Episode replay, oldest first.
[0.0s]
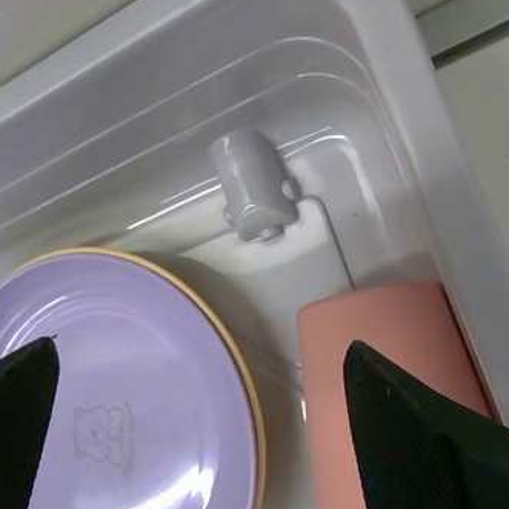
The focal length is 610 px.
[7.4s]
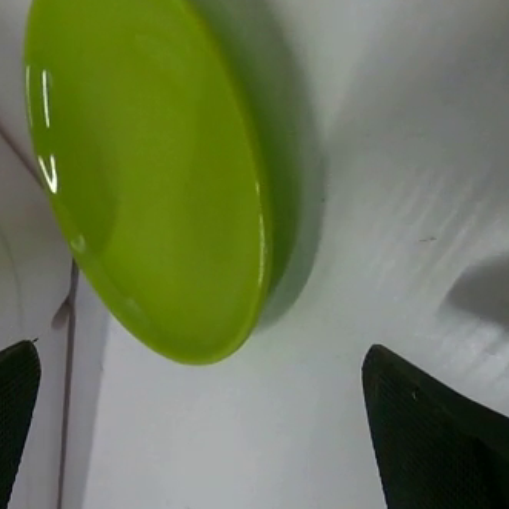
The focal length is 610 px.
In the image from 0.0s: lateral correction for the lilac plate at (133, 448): Left
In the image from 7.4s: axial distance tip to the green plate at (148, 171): 9.5 cm
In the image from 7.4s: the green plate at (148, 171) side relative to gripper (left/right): Left
